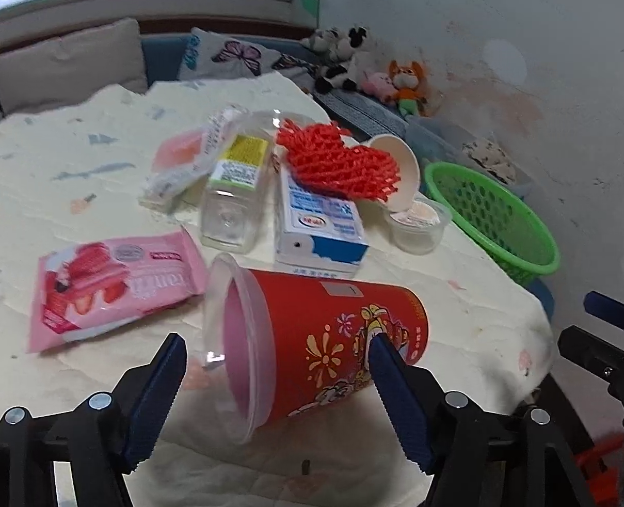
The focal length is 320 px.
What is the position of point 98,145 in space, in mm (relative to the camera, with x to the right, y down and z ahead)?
(-274, -143, 328)

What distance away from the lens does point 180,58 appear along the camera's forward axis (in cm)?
102.1

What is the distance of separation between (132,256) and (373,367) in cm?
15.8

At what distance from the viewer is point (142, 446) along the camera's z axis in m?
0.063

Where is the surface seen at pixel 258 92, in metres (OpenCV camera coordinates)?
(-0.098, -0.320, 0.569)

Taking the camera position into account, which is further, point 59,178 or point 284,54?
point 284,54

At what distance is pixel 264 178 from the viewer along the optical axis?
0.834 ft

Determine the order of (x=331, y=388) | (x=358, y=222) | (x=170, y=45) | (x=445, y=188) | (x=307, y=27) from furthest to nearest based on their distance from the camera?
(x=307, y=27), (x=170, y=45), (x=445, y=188), (x=358, y=222), (x=331, y=388)

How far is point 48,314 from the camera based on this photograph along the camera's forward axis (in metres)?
0.140

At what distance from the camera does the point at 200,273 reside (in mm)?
200

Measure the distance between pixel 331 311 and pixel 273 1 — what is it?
7.442 feet

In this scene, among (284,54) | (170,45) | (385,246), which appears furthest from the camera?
(284,54)

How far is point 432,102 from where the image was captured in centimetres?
115.6

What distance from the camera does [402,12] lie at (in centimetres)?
109.2

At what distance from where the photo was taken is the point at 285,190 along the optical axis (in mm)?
254

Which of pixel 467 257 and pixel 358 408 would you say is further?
pixel 467 257

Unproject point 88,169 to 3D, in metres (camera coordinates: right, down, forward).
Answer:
(-0.252, -0.098, 0.288)

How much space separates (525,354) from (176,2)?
7.017 feet

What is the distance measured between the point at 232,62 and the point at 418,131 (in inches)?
29.80

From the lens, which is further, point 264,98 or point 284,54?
point 284,54

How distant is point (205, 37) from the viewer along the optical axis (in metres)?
1.002

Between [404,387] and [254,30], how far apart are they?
1.793 meters
